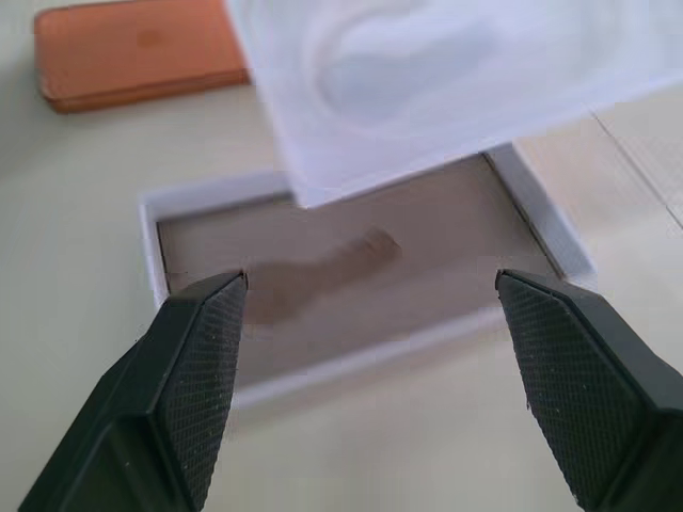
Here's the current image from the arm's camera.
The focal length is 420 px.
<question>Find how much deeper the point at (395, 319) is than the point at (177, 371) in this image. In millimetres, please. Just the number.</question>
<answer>117</answer>
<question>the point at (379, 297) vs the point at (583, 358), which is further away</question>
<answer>point at (379, 297)</answer>
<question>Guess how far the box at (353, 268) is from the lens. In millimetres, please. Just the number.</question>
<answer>189</answer>
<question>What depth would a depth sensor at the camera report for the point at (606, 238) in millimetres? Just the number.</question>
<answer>214</answer>
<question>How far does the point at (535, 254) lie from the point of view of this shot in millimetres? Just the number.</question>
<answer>203</answer>
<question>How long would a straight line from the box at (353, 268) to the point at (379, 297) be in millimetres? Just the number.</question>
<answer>18</answer>
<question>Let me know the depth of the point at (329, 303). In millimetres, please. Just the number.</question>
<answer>180</answer>
